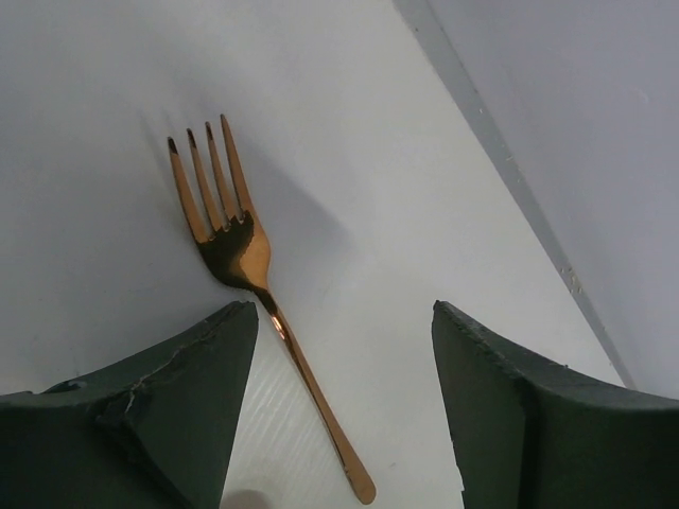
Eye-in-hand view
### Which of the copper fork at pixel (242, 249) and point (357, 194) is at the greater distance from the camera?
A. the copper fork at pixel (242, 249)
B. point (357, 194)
B. point (357, 194)

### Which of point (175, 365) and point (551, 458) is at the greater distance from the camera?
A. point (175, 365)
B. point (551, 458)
A. point (175, 365)

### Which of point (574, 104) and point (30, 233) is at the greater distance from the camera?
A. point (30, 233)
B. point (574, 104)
B. point (574, 104)

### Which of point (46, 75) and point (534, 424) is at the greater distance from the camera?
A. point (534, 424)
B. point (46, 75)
B. point (46, 75)

